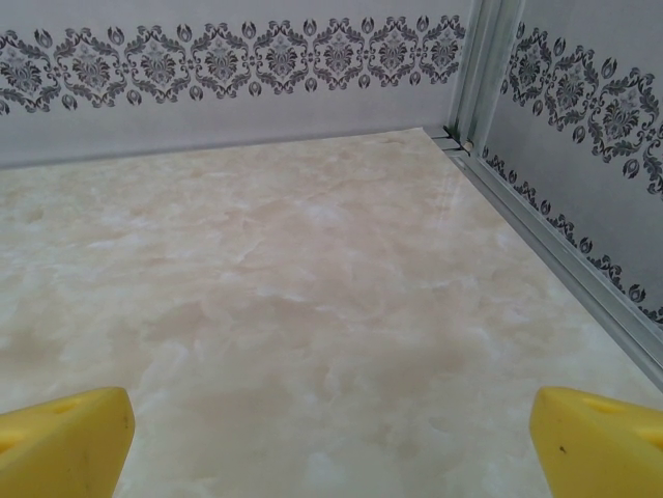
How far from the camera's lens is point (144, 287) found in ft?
0.859

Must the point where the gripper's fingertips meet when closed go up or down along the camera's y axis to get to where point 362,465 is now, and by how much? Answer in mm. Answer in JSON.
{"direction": "down", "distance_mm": 63}

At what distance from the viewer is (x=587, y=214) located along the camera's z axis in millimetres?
366

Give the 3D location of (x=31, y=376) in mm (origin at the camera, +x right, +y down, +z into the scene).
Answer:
(-158, 65, 212)

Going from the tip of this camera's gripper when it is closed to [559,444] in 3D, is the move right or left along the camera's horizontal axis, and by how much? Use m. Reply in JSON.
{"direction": "right", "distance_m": 0.047}

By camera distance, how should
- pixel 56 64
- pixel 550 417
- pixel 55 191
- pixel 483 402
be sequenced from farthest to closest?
1. pixel 56 64
2. pixel 55 191
3. pixel 483 402
4. pixel 550 417

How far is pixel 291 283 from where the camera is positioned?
0.271 meters

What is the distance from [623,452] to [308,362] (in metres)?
0.175

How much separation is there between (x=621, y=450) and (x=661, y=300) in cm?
31.7

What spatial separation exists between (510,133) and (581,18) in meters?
0.127

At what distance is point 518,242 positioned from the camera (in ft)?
1.039

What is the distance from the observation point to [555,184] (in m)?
0.398

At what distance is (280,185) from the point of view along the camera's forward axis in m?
0.358

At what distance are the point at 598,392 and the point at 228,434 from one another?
199 millimetres

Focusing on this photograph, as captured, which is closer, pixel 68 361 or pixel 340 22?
pixel 68 361

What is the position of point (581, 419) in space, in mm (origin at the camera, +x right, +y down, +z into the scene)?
(47, 31, 76)

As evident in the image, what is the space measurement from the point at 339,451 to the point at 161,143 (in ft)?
1.207

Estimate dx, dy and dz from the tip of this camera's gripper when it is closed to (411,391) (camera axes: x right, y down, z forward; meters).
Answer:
(0.042, 0.038, 0.124)

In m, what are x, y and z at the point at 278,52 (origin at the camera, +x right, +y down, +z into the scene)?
(-0.054, -0.203, 0.409)

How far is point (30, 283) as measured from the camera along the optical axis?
0.258 meters

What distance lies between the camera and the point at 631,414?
7.4 cm

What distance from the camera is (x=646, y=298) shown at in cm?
31.9

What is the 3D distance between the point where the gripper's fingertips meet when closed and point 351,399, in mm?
126

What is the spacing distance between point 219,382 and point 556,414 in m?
0.173

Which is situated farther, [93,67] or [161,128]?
[161,128]

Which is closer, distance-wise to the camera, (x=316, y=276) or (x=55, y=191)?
(x=316, y=276)

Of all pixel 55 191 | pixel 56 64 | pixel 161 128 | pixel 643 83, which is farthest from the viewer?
pixel 161 128
